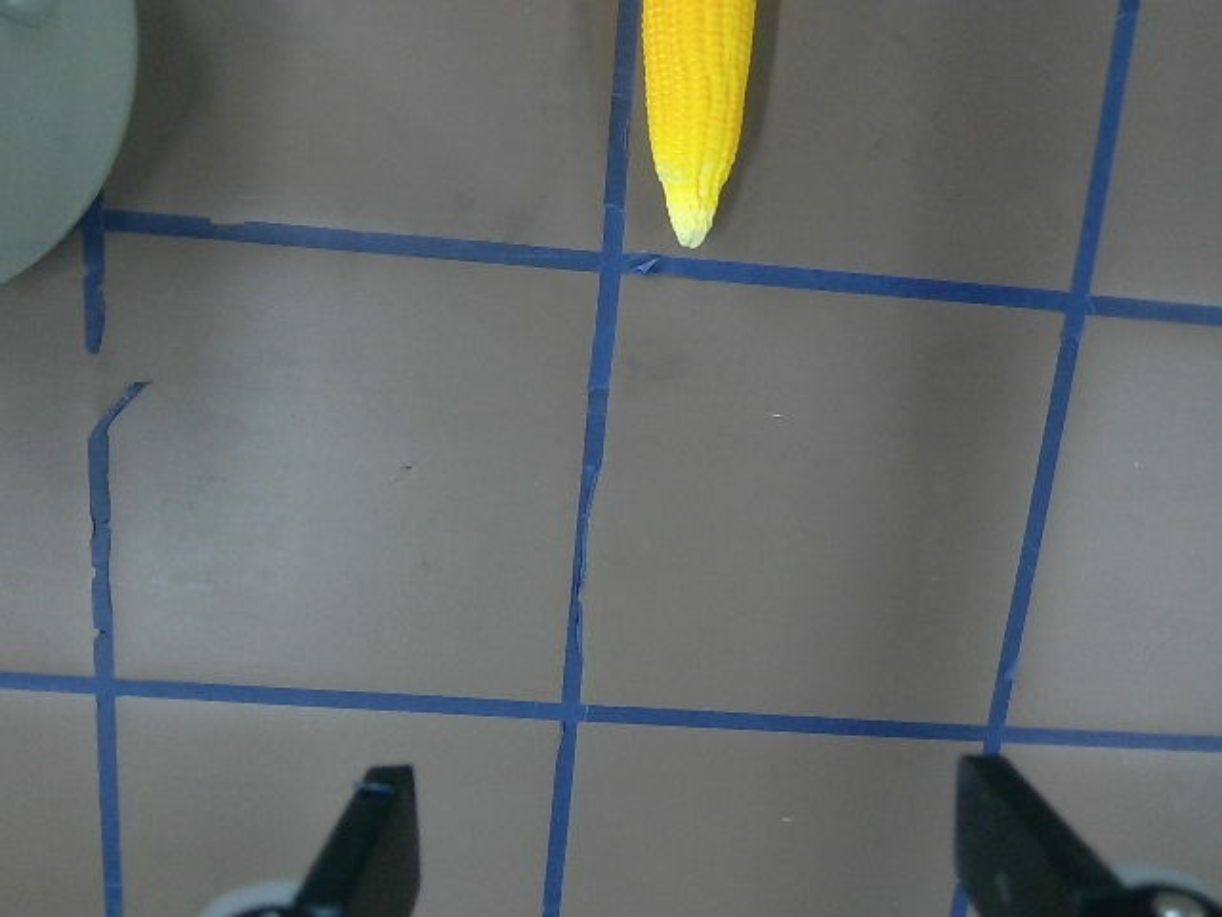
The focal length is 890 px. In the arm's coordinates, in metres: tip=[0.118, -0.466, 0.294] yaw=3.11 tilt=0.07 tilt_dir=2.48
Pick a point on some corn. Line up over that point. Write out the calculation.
Corn: pixel (697, 39)
Spot straight below the gripper: (610, 491)
Offset right in the picture ≈ 0.039 m
Offset up in the picture ≈ 0.200 m
Picture right, in the arm's axes = (cos(yaw), sin(yaw)) = (cos(3.11), sin(3.11)) = (-1.000, 0.032)
Picture up, in the arm's axes = (-sin(yaw), cos(yaw)) = (-0.032, -1.000)
Move = offset right × picture right + offset up × picture up = 0.039 × (-1.000, 0.032) + 0.200 × (-0.032, -1.000) = (-0.045, -0.199) m
Target = tip + move = (0.118, -0.466) + (-0.045, -0.199) = (0.073, -0.665) m
Length of the move = √((-0.045)² + (-0.199)²) = 0.204 m
Lined up to begin with (within 0.02 m)? 0.204 ≥ 0.02, so no
